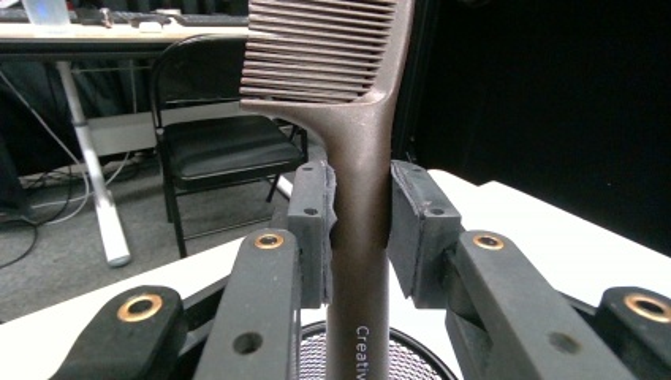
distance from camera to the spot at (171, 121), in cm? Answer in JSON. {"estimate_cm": 128.8}
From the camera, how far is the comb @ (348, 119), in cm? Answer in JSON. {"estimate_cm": 10.0}
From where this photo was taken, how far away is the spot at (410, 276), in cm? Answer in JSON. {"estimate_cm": 8.6}
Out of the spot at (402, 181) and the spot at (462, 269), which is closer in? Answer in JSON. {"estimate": "spot at (462, 269)"}
